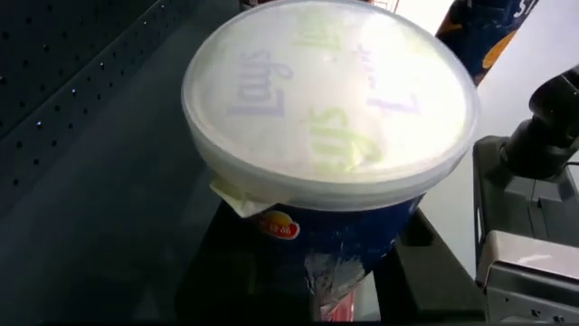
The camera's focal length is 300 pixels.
farther of point (128, 139) and point (548, 264):
point (548, 264)
measured distance point (35, 233) to point (175, 110):
17.6 cm
measured depth of point (23, 290):
22.3 cm
viewer distance to point (35, 233):
25.0 cm
farther of point (542, 207) and point (175, 110):
point (542, 207)
3D dist point (128, 139) to point (197, 177):
9.5 cm
